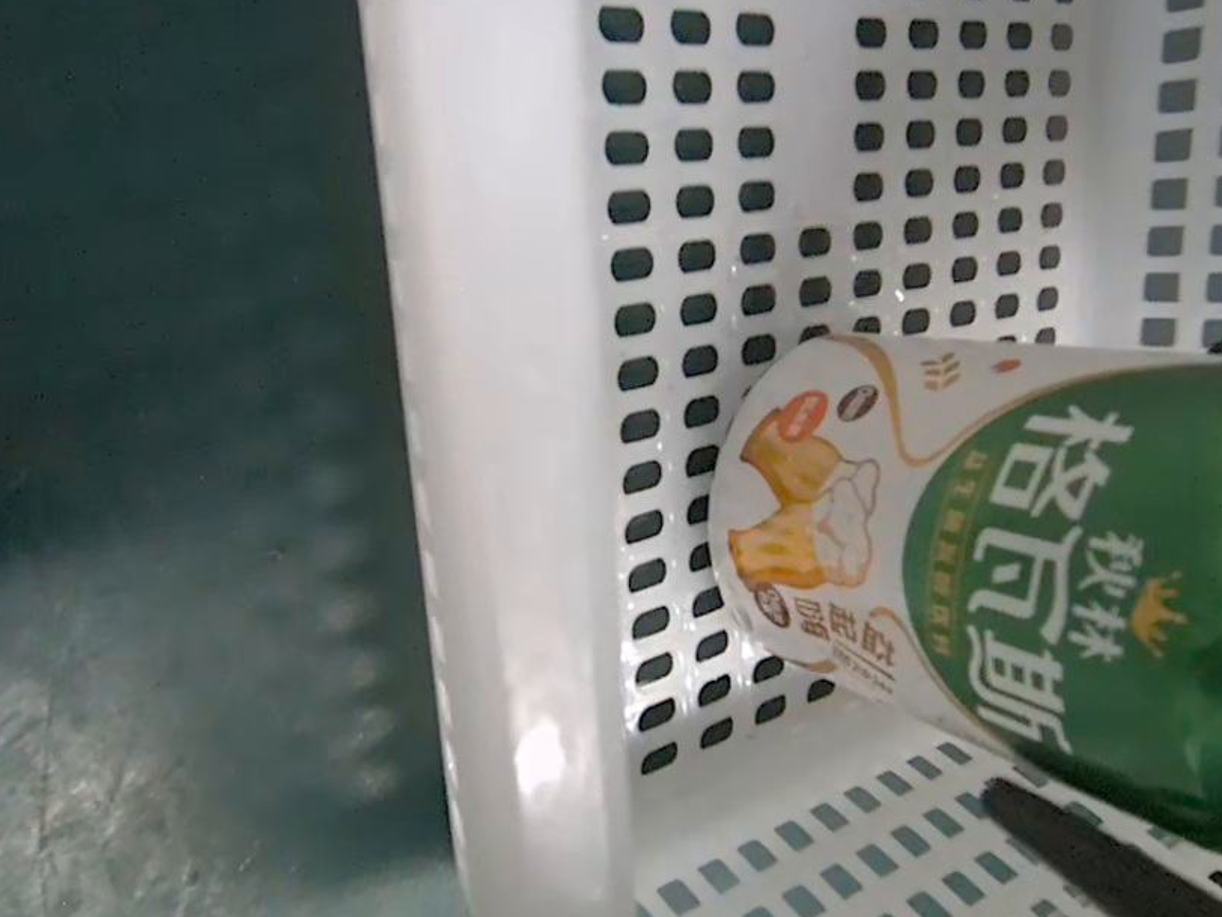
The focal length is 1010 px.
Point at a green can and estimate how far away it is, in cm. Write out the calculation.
Pixel: (1192, 575)
Endpoints: (1098, 796), (1144, 352)
Apparent span = sqrt((1144 - 1098)^2 + (796 - 352)^2) = 446 px
Real span ≈ 5.8 cm
Depth = focal length * real span / apparent span = 1010 * 5.8 / 446 = 13.1 cm
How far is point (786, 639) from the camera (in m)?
0.19
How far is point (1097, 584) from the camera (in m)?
0.13
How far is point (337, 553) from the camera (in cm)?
16.6
